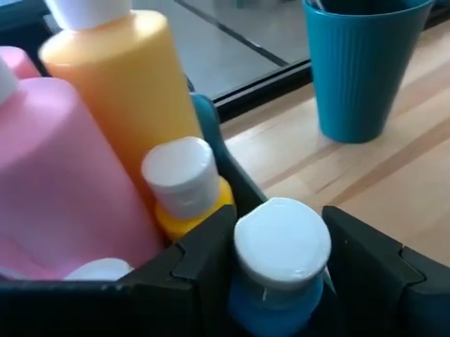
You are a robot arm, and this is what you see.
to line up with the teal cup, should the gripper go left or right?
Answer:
right
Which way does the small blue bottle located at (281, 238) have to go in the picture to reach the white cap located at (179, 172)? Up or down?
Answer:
up
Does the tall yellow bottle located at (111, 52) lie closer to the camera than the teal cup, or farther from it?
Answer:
closer
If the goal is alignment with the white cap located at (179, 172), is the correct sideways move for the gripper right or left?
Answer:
left
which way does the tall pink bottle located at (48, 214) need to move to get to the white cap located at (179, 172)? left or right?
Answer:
right
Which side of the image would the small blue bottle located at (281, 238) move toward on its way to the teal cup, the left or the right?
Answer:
right
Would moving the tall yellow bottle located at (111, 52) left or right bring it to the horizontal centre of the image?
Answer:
right
